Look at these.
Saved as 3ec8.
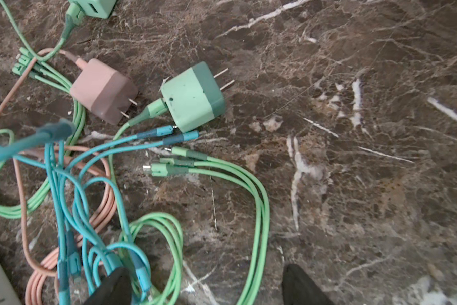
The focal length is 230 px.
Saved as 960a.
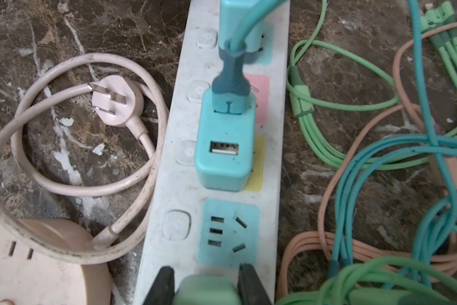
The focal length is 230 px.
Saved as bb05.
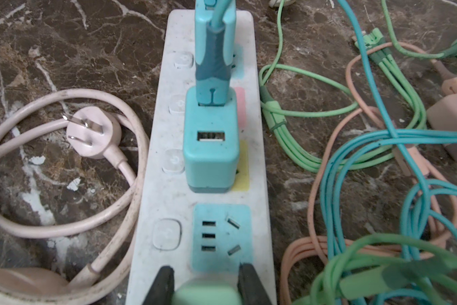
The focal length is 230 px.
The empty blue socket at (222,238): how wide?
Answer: 1.3 inches.
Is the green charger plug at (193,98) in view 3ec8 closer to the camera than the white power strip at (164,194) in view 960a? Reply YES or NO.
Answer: NO.
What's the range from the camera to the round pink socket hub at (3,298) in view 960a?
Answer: 5.2 inches.
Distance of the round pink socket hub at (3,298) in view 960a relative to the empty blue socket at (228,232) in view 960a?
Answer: 5.4 inches.
